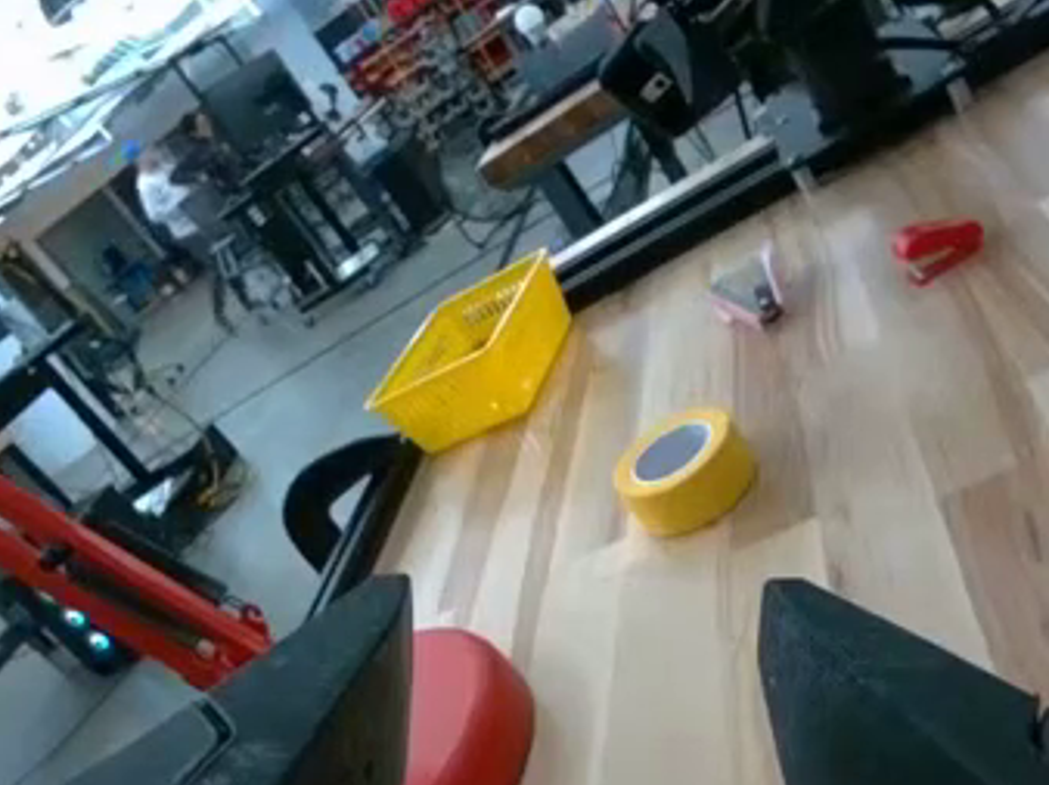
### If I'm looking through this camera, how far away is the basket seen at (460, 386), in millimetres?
670 mm.

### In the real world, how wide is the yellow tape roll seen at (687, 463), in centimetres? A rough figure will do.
6 cm.

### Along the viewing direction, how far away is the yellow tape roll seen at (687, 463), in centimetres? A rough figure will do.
44 cm.

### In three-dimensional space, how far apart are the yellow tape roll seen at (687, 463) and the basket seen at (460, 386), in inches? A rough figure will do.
10 in.

